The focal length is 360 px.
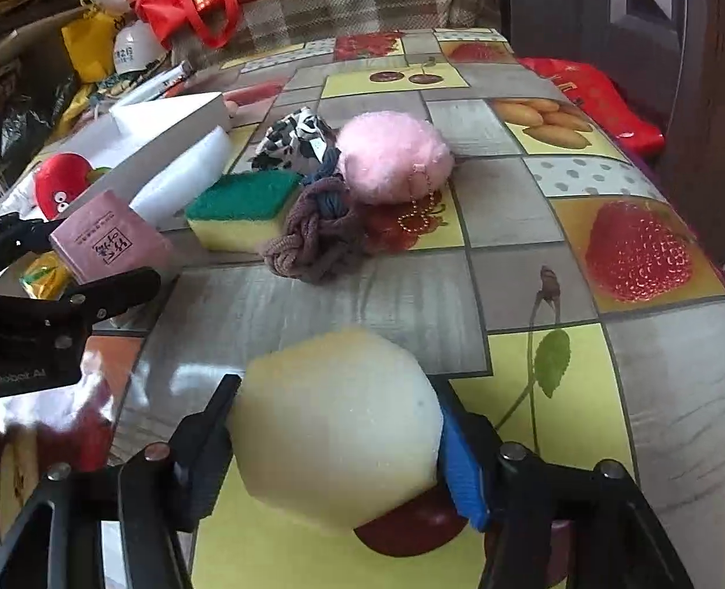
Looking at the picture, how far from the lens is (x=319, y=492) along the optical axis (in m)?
0.088

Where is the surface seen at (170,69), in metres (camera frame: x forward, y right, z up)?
(0.435, -0.303, 0.365)

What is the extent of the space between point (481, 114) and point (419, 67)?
171 millimetres

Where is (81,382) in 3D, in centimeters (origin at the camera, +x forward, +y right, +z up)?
(14.0, -14.4, -4.7)

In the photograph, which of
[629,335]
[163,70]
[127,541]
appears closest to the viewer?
[127,541]

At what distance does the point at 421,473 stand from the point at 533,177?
18.6 centimetres

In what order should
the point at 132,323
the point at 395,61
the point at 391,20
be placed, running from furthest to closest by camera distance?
1. the point at 391,20
2. the point at 395,61
3. the point at 132,323

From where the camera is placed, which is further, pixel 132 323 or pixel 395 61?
pixel 395 61

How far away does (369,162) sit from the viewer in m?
0.172

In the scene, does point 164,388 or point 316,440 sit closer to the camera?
point 316,440

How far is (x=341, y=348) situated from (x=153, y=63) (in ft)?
3.291

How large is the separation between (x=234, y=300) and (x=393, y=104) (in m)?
0.241

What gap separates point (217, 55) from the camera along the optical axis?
24.87 inches

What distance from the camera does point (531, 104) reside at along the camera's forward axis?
272 millimetres

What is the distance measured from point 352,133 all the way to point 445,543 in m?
0.196

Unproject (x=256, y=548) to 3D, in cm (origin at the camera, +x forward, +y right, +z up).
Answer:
(9.4, -3.3, -8.5)

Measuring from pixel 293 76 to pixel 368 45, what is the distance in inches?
5.42

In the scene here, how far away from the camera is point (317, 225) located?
0.145 meters

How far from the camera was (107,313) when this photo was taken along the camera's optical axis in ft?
0.425

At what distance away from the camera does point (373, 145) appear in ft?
0.572

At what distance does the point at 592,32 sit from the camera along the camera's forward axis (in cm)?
48.1

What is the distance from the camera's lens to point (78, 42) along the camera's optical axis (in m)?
0.559

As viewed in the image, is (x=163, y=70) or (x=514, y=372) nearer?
(x=514, y=372)
